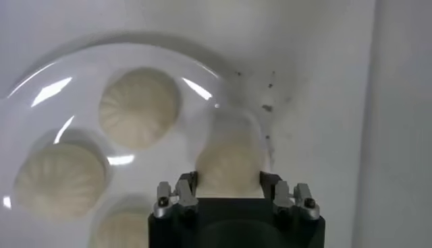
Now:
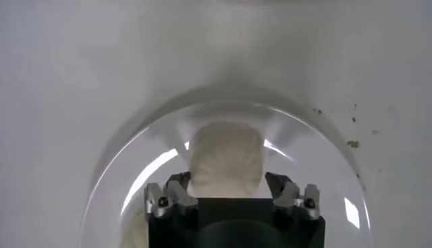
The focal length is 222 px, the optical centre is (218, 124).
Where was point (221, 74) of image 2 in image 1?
[149, 24]
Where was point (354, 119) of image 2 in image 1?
[270, 85]
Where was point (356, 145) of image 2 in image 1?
[270, 110]
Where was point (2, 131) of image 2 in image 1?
out of view
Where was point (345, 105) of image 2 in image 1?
[264, 71]
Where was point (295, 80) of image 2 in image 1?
[220, 41]
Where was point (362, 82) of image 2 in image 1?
[280, 53]
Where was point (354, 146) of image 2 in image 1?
[268, 110]
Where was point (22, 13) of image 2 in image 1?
out of view
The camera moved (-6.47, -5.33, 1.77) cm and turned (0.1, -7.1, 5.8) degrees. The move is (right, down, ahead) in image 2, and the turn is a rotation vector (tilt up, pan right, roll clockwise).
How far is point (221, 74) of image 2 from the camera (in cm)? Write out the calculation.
In image 1: (149, 24)
Lens distortion: small
Without the rotation = (149, 24) rotated by (-0.1, 7.1, -5.8) degrees = (169, 34)
Disparity in x = 169 − 221 = -52 px
Pixels from centre = 169 − 218 = -49 px
Depth = (focal length × move right − pixels from centre × move ahead) ÷ disparity = (222 × (-6.47) − (-49) × 1.77) ÷ (-52) = (-1436.34 − (-86.73)) ÷ (-52) = -1349.61 ÷ (-52) = 26.0 cm
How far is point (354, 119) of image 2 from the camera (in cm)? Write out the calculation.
In image 1: (270, 85)
Lens distortion: small
Without the rotation = (270, 85) rotated by (-0.1, 7.1, -5.8) degrees = (296, 77)
Disparity in x = 296 − 354 = -58 px
Pixels from centre = 296 − 218 = 78 px
Depth = (focal length × move right − pixels from centre × move ahead) ÷ disparity = (222 × (-6.47) − 78 × 1.77) ÷ (-58) = (-1436.34 − 138.06) ÷ (-58) = -1574.4 ÷ (-58) = 27.1 cm
